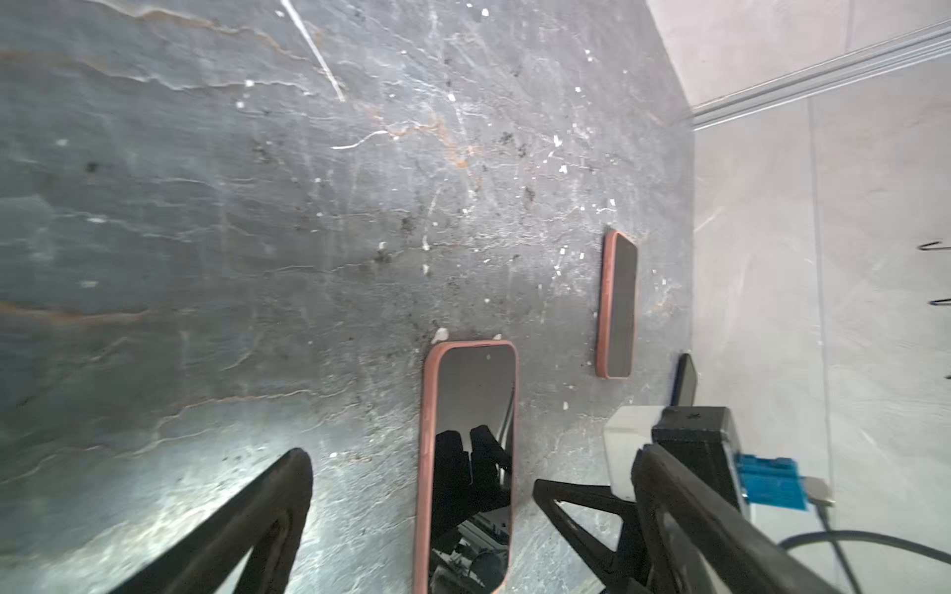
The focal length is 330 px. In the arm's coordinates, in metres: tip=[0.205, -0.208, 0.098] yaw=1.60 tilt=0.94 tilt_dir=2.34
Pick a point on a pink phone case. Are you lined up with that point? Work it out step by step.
Pink phone case: pixel (431, 372)
Spot straight below the gripper: (335, 414)
Gap right in the picture ~ 0.052 m
Gap up in the picture ~ 0.012 m
Picture right, in the arm's axes = (cos(yaw), sin(yaw)) = (cos(1.60), sin(1.60)) = (-0.029, 1.000)
Picture up, in the arm's axes = (-sin(yaw), cos(yaw)) = (-1.000, -0.029)
Move = gap right * picture right + gap up * picture up = 0.052 * (-0.029, 1.000) + 0.012 * (-1.000, -0.029) = (-0.014, 0.052) m
Target = tip + move = (0.205, -0.208) + (-0.014, 0.052) = (0.191, -0.156) m
Length of the move = sqrt((-0.014)**2 + 0.052**2) = 0.054 m
Lined up (within 0.02 m)? 0.054 >= 0.02, so no
